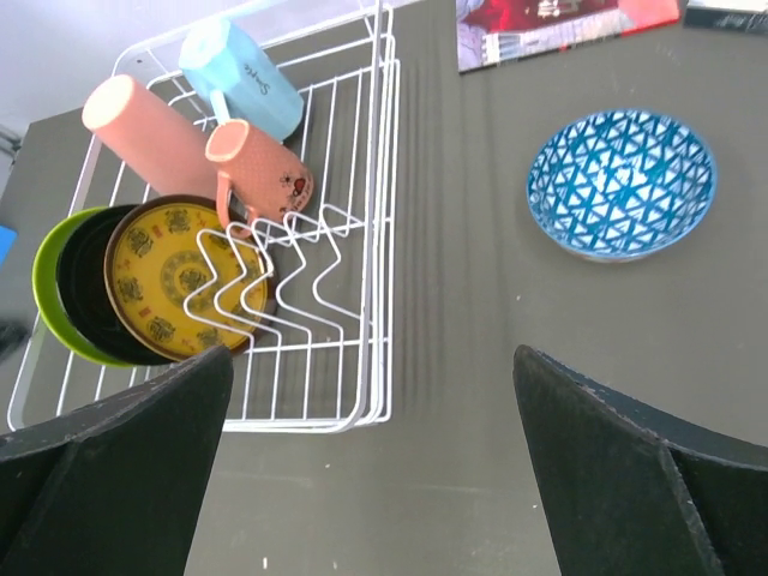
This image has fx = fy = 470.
Depth-wise, along the approach, the rack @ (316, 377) lies in front of the fingers by 12.9 cm.
Measured from the fingertips, the lime-green plate @ (43, 269) is 36.3 cm away.
The black plate @ (84, 297) is positioned to the gripper's left.
Compared with the jaws, the yellow plate @ (156, 264) is off to the left.
The lateral move that lines the hand up with the rack is 5.6 cm to the left.
